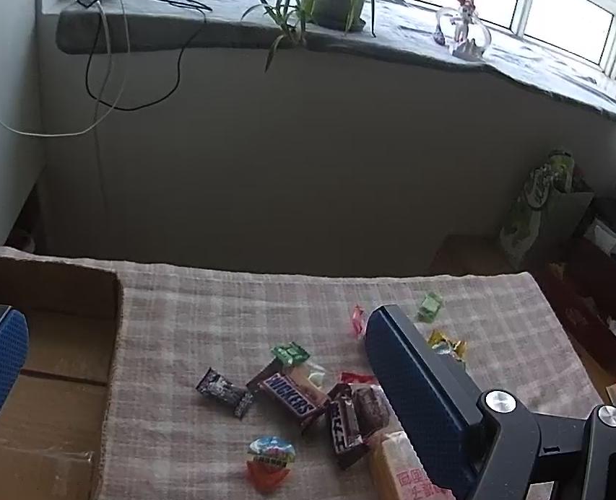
Query: Tell me how far it is between the surface at 336,366 and the surface at 392,348.
1) 30.8 inches
2) 6.7 inches
3) 14.4 inches
Result: 3
Query: How far is the surface at 229,333 to the surface at 323,177?
1) 20.8 inches
2) 38.0 inches
Result: 1
Query: What's the camera depth reading for the surface at 336,366?
1) 18.1 inches
2) 32.7 inches
Result: 1
Query: Identify the one closer to the camera: the surface at 540,79 or the surface at 299,20.
1) the surface at 540,79
2) the surface at 299,20
Result: 2
Query: Pick the farther one: the surface at 323,177 or the surface at 519,237.
1) the surface at 323,177
2) the surface at 519,237
Result: 2
